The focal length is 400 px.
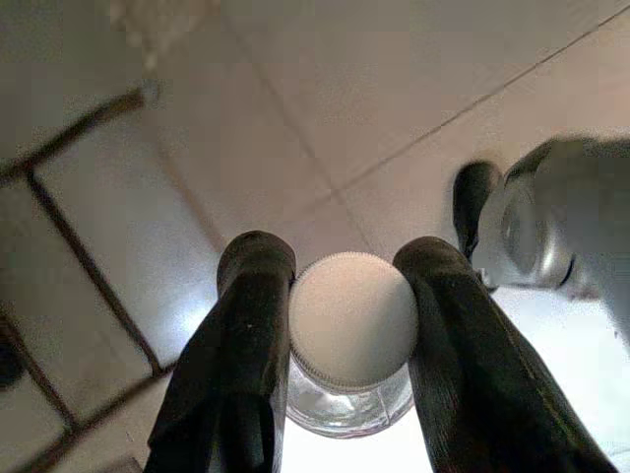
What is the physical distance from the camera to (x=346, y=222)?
65.3cm

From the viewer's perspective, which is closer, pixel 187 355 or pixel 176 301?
pixel 187 355

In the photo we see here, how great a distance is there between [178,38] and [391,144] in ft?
1.277

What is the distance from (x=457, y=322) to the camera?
0.217 ft

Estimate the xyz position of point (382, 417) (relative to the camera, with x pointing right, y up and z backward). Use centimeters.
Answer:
(1.6, -4.7, -10.2)

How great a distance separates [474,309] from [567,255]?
8.67 inches

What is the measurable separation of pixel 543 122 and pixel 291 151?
0.368 meters

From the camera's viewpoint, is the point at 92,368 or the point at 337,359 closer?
the point at 337,359

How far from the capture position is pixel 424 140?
59.2 centimetres

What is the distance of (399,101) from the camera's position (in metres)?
0.589

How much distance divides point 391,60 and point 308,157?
188mm

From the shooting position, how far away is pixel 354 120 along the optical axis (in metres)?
0.612

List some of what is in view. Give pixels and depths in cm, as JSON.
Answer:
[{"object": "pale tiled floor", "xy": [394, 89], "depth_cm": 58.7}]

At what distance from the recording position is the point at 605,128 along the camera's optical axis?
0.532 metres

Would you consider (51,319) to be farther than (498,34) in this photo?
Yes

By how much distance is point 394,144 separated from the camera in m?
0.605

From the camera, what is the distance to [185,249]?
0.735m

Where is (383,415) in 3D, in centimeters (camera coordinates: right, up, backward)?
(1.6, -4.7, -10.2)
